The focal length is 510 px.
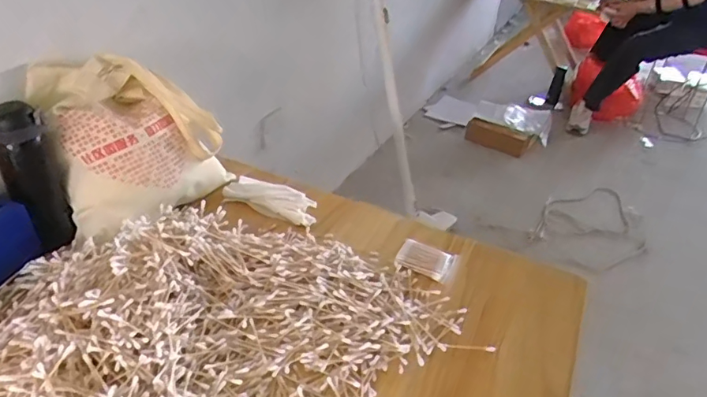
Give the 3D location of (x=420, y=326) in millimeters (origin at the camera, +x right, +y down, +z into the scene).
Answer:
(86, 166, 662)

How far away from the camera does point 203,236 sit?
69.2 centimetres

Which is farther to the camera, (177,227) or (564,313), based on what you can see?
(564,313)

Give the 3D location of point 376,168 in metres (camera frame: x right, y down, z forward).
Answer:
(0.083, -0.109, 1.831)

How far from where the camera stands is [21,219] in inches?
27.04

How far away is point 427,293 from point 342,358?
0.17 meters

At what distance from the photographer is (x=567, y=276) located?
31.37 inches

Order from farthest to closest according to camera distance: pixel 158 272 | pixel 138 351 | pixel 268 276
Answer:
pixel 268 276, pixel 158 272, pixel 138 351

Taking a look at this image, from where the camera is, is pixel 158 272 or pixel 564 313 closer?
pixel 158 272

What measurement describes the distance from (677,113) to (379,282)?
235.6 cm

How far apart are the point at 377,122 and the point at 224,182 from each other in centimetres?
78.8

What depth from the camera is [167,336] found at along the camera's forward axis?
0.57 metres

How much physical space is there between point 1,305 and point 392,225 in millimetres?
572

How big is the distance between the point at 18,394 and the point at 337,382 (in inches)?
12.84

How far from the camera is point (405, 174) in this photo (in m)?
1.58

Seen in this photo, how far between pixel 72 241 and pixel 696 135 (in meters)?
2.56

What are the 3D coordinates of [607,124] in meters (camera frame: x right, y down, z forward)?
(1.105, -0.325, 2.224)

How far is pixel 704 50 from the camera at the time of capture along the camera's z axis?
2.25 metres

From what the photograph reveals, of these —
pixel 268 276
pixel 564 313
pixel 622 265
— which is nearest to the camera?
pixel 268 276

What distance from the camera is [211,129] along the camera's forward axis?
2.702ft

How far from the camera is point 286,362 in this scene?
599 millimetres

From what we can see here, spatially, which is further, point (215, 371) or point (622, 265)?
point (622, 265)

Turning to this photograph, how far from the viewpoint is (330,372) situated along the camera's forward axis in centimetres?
59.7
